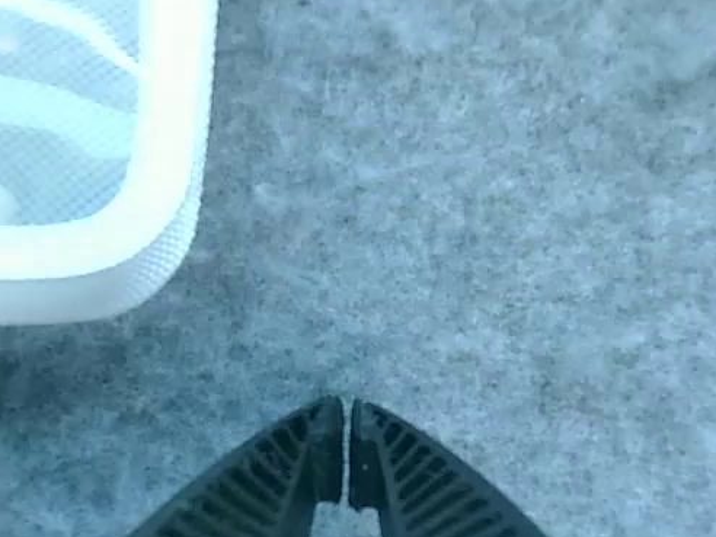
What's the distance from my viewpoint to the spot at pixel x=384, y=341? Answer in a sentence.
The range from the camera to the spot at pixel x=384, y=341 is 14.2cm.

I'd like to know the distance between the spot at pixel x=258, y=361 and the spot at pixel x=502, y=438. Answer in a sentence.
Measured in 3D, the distance from the spot at pixel x=258, y=361 to the spot at pixel x=502, y=438 is 5.5cm.

Could you estimate how far the spot at pixel x=578, y=510 is from the camera? Answer in a sentence.
The estimated depth of the spot at pixel x=578, y=510 from the camera is 13.2cm.

